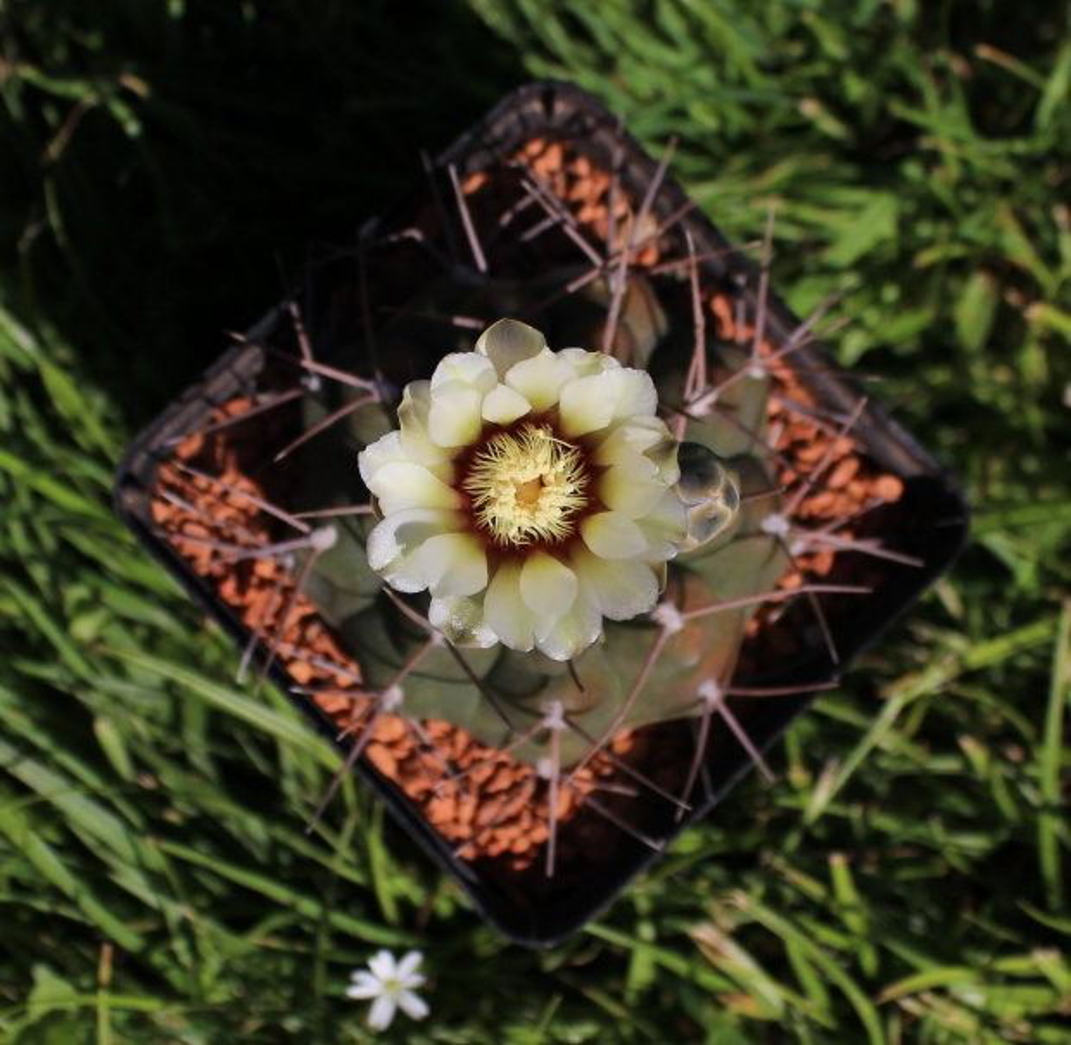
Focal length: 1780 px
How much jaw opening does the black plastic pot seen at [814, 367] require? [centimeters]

The black plastic pot seen at [814, 367]: about 7.5 cm.

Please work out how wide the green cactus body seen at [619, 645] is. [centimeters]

Just about 5.1 cm.

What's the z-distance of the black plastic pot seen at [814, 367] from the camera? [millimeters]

211 mm, roughly.

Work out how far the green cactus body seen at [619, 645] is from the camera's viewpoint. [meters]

The depth is 0.183 m.

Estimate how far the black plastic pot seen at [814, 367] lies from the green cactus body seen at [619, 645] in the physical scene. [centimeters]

It comes to 4.8 cm.

